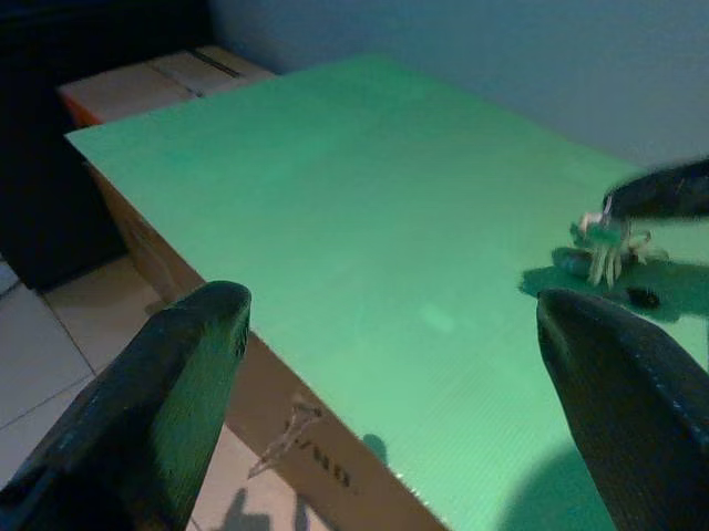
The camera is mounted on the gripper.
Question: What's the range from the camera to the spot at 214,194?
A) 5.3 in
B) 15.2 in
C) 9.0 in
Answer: B

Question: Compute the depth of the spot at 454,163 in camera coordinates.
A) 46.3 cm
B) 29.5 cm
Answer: A

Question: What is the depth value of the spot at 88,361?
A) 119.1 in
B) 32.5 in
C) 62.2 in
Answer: B

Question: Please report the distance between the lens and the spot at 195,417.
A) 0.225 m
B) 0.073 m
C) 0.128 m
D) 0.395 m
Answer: B

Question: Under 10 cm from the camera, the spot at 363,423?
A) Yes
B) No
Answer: B

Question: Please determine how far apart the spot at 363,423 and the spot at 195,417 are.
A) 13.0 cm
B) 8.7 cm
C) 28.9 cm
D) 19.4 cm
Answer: D

